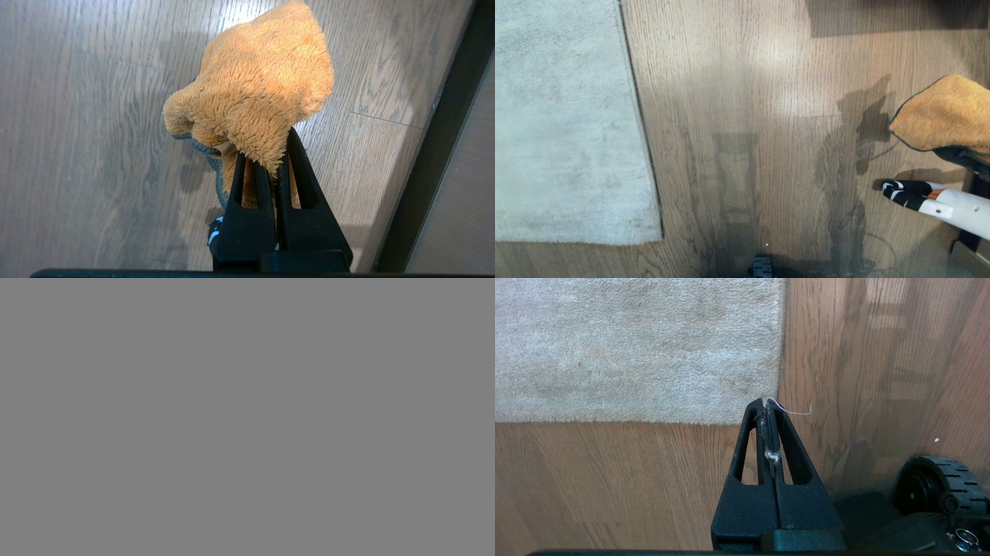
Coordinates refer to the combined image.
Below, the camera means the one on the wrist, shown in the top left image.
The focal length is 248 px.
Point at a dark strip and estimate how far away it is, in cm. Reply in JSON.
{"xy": [440, 146], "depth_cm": 33.4}
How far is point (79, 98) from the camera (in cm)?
33.0
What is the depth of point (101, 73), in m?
0.325
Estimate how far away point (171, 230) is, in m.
0.375
